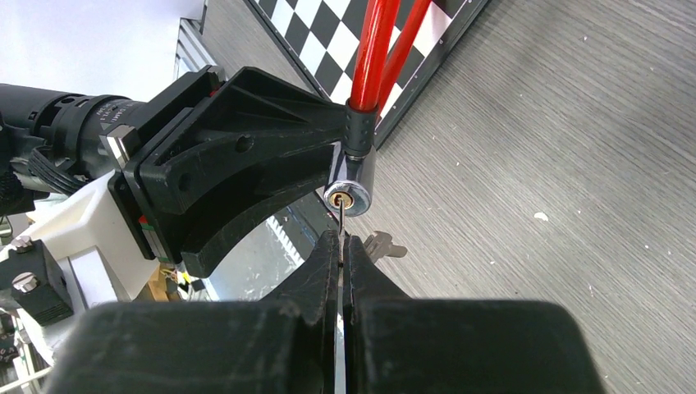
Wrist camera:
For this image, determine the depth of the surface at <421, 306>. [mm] 34
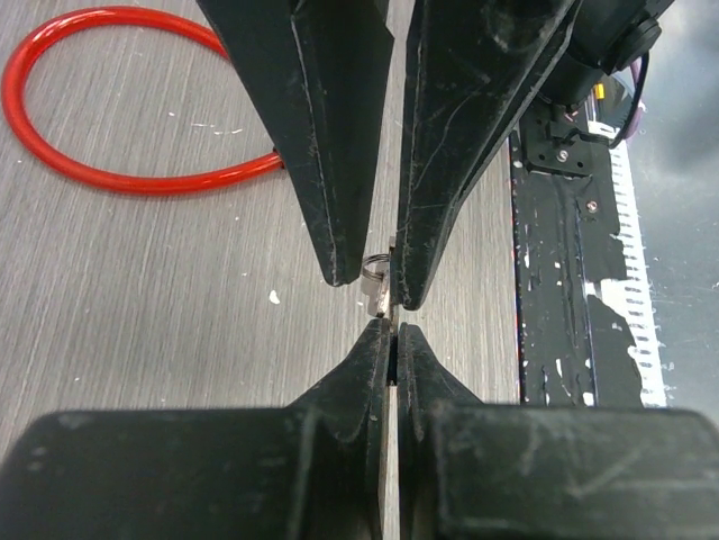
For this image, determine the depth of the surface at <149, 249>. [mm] 354
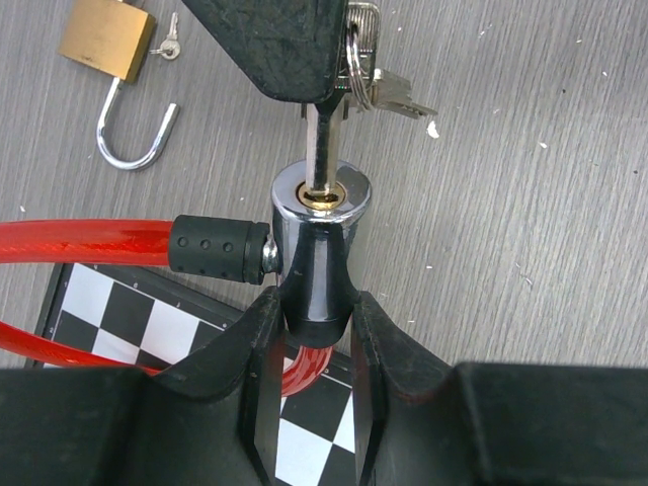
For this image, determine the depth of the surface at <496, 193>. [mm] 256
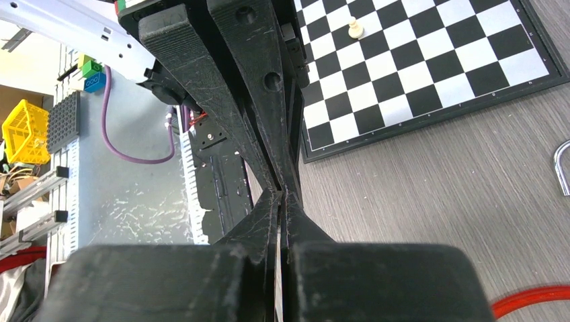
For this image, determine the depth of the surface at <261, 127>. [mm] 149
